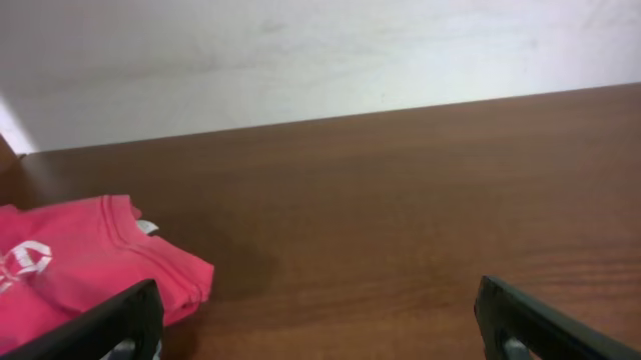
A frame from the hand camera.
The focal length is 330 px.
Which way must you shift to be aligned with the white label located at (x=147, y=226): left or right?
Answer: left
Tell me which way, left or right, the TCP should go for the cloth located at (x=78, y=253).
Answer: left
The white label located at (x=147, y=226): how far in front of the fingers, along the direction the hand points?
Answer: 177 mm
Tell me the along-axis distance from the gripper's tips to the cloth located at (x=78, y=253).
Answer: 138 mm
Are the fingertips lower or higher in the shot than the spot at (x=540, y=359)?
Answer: higher
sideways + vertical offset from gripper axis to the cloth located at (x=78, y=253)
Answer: left 198 mm, down 96 mm
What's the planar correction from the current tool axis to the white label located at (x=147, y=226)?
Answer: left 159 mm, down 96 mm
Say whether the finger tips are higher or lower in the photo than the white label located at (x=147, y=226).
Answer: lower
